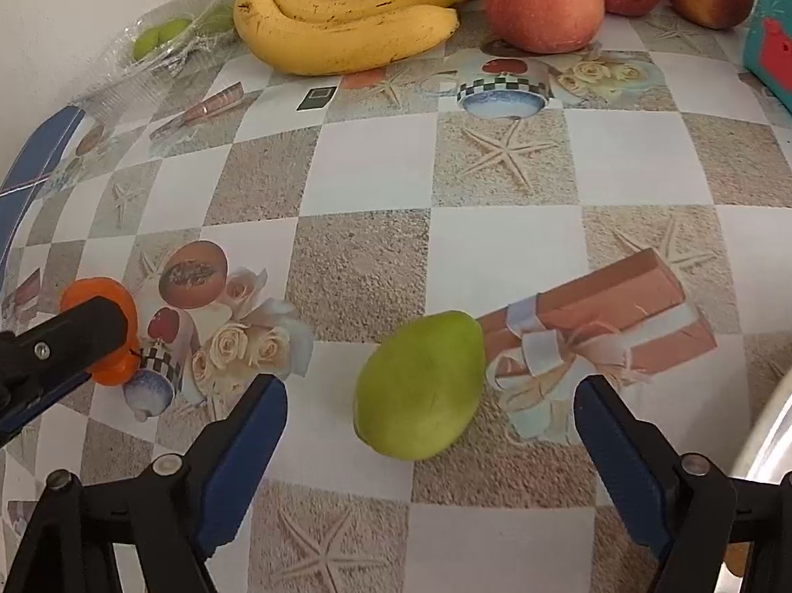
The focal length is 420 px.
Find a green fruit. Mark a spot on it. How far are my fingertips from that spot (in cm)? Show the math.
Where the fingertips would meet: at (430, 382), depth ≈ 12.9 cm
Green fruit: at (419, 388), depth ≈ 11.7 cm
Ahead = object depth - fingertip depth = 11.7 - 12.9 = -1.2 cm
Right of the fingertips ≈ -0.3 cm
Down from the fingertips ≈ -0.2 cm
Distance = √(ahead² + right² + down²) = √((-1.2)² + (-0.3)² + (-0.2)²) = 1.3 cm
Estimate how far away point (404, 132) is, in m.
0.21
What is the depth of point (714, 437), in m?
0.12
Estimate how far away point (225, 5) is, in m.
0.27
